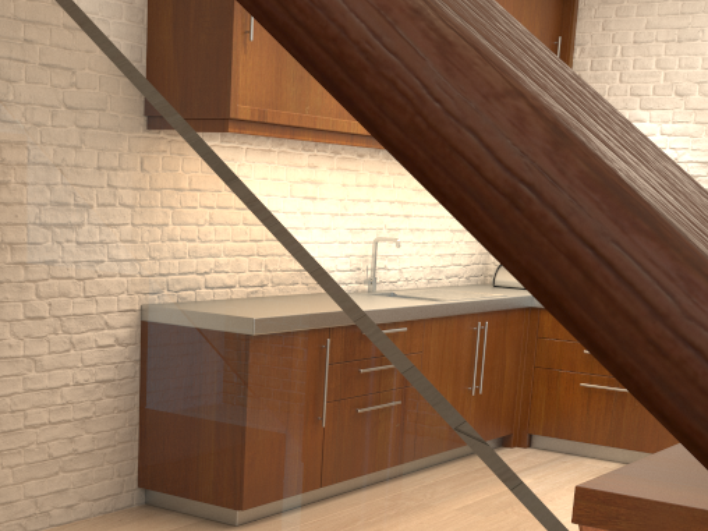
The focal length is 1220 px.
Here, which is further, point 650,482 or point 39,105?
point 650,482

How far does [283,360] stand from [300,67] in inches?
201

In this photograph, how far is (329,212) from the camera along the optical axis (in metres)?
6.54

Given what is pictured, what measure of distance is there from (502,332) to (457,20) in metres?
6.72

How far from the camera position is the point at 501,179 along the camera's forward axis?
354 millimetres

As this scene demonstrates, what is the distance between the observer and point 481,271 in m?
8.10

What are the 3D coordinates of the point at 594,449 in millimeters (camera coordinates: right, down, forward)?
(1407, 1077, 7167)

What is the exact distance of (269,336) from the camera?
0.46m

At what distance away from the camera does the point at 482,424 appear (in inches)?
274

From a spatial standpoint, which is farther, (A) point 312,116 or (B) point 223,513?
(A) point 312,116

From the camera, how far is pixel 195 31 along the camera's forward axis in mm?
5131

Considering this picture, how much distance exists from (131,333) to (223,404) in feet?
0.18

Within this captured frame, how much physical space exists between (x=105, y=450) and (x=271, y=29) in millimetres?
200

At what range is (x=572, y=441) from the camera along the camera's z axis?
724cm

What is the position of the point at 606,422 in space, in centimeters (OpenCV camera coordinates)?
(145, 91, 708)

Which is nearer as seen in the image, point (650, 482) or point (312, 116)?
point (650, 482)

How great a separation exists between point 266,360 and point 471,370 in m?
6.37

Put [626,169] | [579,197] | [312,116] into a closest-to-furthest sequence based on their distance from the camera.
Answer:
1. [579,197]
2. [626,169]
3. [312,116]

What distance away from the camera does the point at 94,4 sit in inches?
197

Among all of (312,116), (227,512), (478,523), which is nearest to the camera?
(478,523)

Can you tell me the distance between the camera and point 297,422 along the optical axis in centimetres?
45

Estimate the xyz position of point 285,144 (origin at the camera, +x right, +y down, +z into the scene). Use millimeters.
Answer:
(-344, -580, 6158)

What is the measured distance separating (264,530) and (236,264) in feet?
0.34
